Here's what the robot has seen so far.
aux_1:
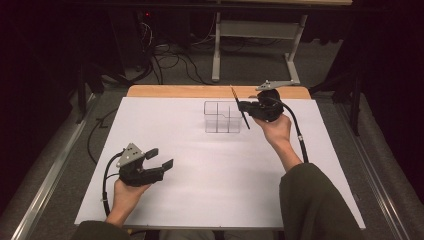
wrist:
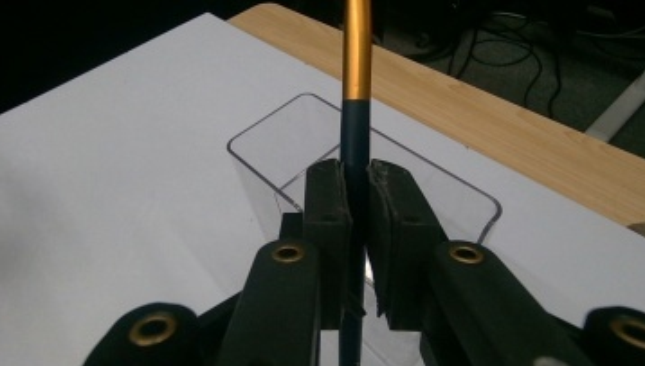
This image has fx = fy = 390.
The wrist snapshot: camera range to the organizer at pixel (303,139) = 9.5in
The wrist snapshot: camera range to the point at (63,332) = 10.1in
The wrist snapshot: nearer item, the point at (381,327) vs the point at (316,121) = the point at (381,327)
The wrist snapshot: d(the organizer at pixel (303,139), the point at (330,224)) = 6.7in
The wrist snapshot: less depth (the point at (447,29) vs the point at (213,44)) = the point at (213,44)
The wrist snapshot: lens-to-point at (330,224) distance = 3.0in
